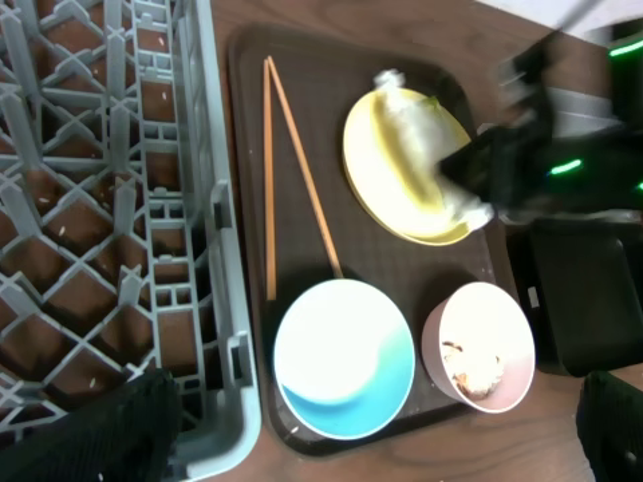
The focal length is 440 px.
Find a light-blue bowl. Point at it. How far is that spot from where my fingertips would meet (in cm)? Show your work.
Where the fingertips would meet: pixel (368, 395), depth ~ 9.5 cm
Light-blue bowl: pixel (342, 362), depth ~ 37.4 cm
Forward = object depth - fingertip depth = 37.4 - 9.5 = 27.9 cm
Right of the fingertips ~ -2.6 cm
Down from the fingertips ~ 7.0 cm
Straight-line distance = sqrt(forward**2 + right**2 + down**2) = sqrt(27.9**2 + (-2.6)**2 + 7.0**2) = 28.9 cm
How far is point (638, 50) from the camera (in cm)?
24.4
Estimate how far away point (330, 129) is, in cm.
44.6
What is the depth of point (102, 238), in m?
0.310
